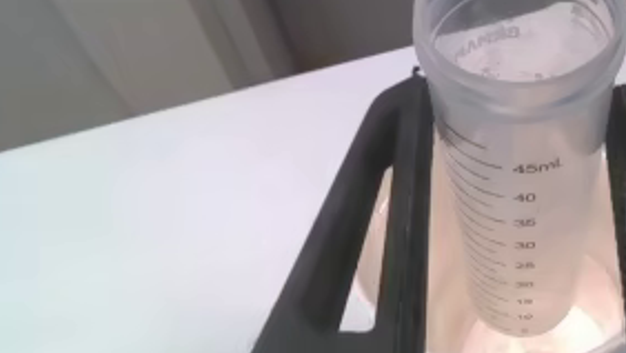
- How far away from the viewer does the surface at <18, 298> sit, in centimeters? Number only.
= 30.6
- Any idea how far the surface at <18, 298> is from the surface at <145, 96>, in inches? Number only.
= 39.6
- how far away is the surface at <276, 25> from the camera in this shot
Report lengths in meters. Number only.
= 1.185
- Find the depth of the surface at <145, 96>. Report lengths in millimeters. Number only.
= 1281
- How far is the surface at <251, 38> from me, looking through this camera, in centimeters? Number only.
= 98.2
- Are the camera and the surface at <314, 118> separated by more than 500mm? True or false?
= False
